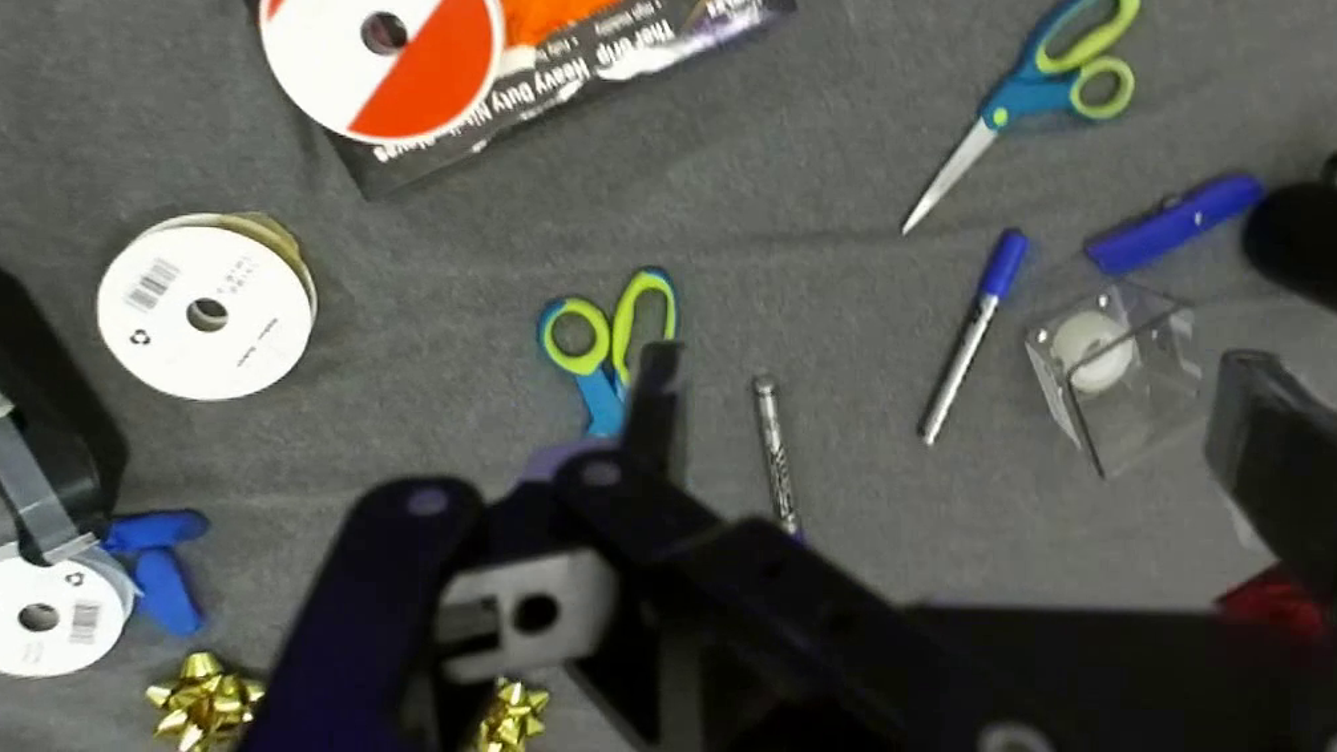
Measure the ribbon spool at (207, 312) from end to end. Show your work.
Physical size ≈ 10.3 cm
Opposite edges: (207, 214), (207, 400)
Apparent size = 400 - 214 = 186 px
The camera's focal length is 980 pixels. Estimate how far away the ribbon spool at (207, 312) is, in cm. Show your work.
Distance from the camera = focal length · physical size / apparent size = 980 · 10.3 / 186 = 54.3 cm
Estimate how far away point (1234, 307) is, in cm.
74.2
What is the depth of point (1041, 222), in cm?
66.5
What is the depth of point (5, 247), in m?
0.50
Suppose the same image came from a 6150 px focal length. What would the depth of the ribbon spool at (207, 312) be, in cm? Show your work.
Distance from the camera = focal length · physical size / apparent size = 6150 · 10.3 / 186 = 340.6 cm
